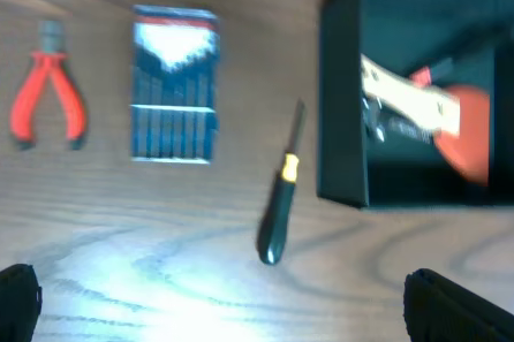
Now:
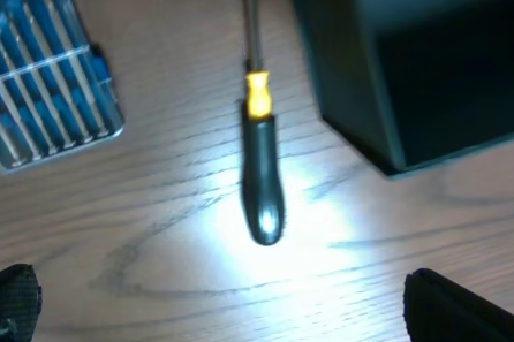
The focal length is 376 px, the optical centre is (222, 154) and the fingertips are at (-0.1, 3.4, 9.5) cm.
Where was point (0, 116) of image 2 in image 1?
[147, 127]
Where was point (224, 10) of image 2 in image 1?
[282, 122]
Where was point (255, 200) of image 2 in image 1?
[270, 232]
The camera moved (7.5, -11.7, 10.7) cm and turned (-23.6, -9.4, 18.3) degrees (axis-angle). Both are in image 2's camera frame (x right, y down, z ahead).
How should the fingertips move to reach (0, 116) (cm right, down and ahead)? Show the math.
Match in image 1: (147, 127)
Lens distortion: small
Corrected for the turn = (147, 127) rotated by (23.6, 9.4, -18.3) degrees = (173, -20)
Disparity in x = 173 - 0 = 173 px
Pixels from centre = 173 - 222 = -49 px
Depth = (focal length * move right - pixels from centre * move ahead) / disparity = (376 * 7.5 - (-49) * 10.7) / 173 = (2820 - (-524.3)) / 173 = 3344.3 / 173 = 19.3 cm
Right of the camera = (x - centre x) * depth / focal length = (0 - 222) * 19.3 / 376 = -11.4 cm
Down from the camera = (y - centre y) * depth / focal length = (116 - 154) * 19.3 / 376 = -2.0 cm
From the fingertips = (right, down, depth) - fingertips = (-11.4, -2.0, 19.3) - (-0.1, 3.4, 9.5) = (-11.3, -5.4, 9.8) cm
Between the fingers? no
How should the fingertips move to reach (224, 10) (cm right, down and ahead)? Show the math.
Match in image 1: (282, 122)
Lens distortion: small
Corrected for the turn = (282, 122) rotated by (23.6, 9.4, -18.3) degrees = (317, -86)
Disparity in y = -86 - 10 = -96 px
Pixels from centre = -86 - 154 = -240 px
Depth = (focal length * move down - pixels from centre * move ahead) / disparity = (376 * (-11.7) - (-240) * 10.7) / (-96) = (-4399.2 - (-2568)) / (-96) = -1831.2 / (-96) = 19.1 cm
Right of the camera = (x - centre x) * depth / focal length = (224 - 222) * 19.1 / 376 = 0.1 cm
Down from the camera = (y - centre y) * depth / focal length = (10 - 154) * 19.1 / 376 = -7.3 cm
From the fingertips = (right, down, depth) - fingertips = (0.1, -7.3, 19.1) - (-0.1, 3.4, 9.5) = (0.2, -10.7, 9.6) cm
Between the fingers? no
